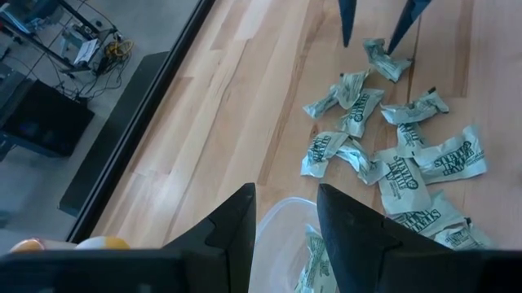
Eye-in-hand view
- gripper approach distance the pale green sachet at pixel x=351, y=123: 5.8 inches
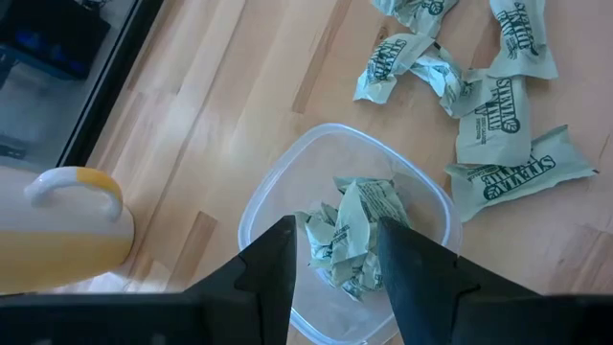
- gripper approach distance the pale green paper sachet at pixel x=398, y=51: 4.1 inches
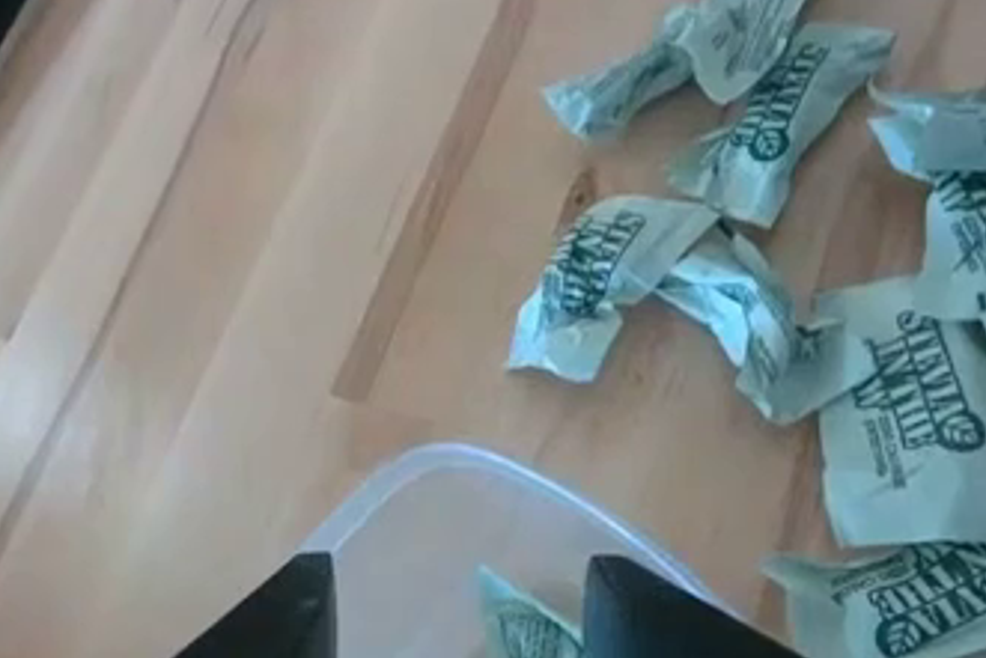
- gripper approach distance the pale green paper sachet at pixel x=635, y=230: 4.9 inches
